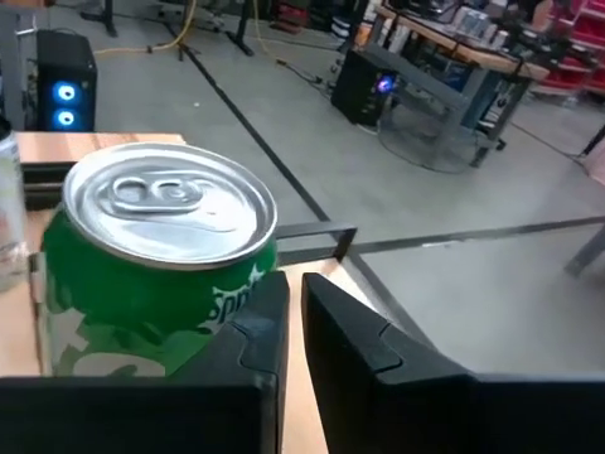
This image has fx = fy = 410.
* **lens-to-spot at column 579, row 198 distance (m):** 3.5
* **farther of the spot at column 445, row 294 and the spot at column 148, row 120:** spot at column 148, row 120
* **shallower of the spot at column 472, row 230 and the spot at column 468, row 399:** spot at column 468, row 399
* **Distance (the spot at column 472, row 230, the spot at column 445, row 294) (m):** 0.7
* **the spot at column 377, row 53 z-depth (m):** 3.4
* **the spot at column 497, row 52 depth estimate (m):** 2.8
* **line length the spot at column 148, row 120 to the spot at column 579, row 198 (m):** 3.4
